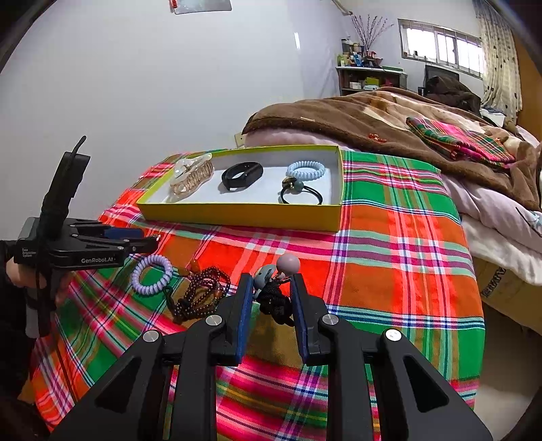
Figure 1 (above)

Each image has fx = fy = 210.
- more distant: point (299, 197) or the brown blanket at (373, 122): The brown blanket at (373, 122)
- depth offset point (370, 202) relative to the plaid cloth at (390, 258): 59 mm
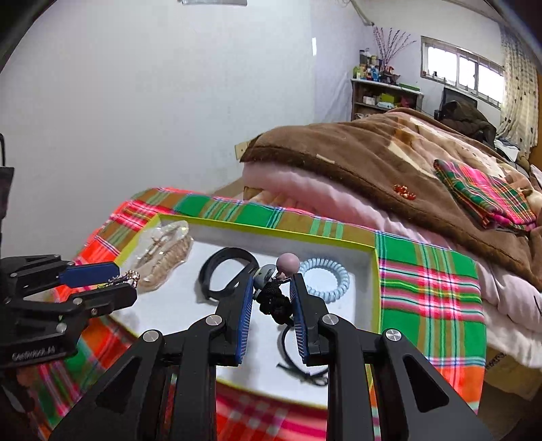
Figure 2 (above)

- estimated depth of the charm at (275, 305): 117 mm
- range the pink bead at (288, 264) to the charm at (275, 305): 26 mm
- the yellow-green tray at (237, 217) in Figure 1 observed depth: 223 mm
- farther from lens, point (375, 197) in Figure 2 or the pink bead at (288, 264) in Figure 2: Point (375, 197) in Figure 2
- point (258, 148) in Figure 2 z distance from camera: 467 mm
